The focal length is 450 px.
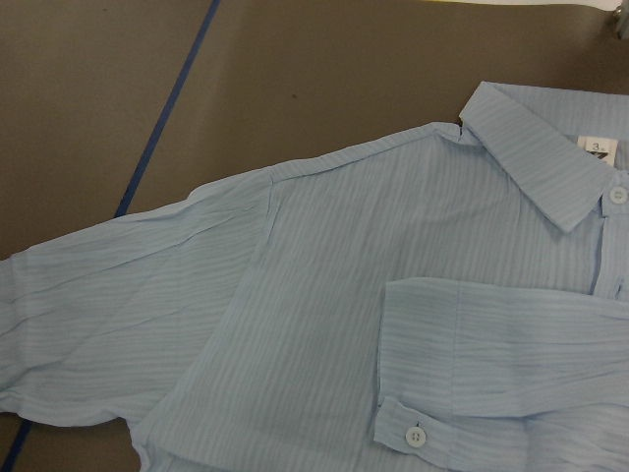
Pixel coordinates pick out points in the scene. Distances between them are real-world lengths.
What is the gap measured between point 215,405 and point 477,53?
34.6 centimetres

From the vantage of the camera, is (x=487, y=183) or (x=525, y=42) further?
(x=525, y=42)

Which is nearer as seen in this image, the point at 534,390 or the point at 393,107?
the point at 534,390

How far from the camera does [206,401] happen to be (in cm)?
32.1

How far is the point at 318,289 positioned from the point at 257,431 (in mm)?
106

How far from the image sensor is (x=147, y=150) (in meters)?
0.42

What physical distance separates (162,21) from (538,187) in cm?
40.2

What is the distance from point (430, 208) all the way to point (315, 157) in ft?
0.34

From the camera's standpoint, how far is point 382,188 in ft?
1.17

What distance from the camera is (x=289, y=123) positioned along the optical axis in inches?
15.63

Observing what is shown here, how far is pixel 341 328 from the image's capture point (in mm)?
323

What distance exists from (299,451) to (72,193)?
0.31 m

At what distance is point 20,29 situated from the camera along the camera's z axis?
1.718ft

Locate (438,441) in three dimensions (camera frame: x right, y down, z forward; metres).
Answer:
(0.076, 0.128, 0.282)

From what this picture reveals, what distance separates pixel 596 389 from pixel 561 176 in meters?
0.15

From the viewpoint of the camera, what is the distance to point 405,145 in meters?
0.36

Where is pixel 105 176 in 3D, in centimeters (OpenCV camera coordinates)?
(-19.4, -5.4, 42.1)

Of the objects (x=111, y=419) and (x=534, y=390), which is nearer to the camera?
(x=534, y=390)

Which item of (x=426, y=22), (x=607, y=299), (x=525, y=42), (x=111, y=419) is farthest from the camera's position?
(x=426, y=22)

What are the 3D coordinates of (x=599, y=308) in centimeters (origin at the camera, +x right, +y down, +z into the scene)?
(18.2, 4.7, 29.2)

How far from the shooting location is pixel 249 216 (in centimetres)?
37.0

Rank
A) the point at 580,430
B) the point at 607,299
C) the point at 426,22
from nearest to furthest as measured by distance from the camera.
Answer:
the point at 580,430 → the point at 607,299 → the point at 426,22

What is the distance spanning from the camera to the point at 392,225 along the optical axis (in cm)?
34.2
